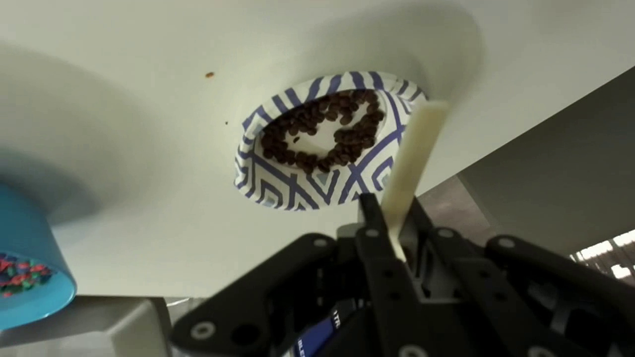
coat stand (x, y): can't see any coat stand
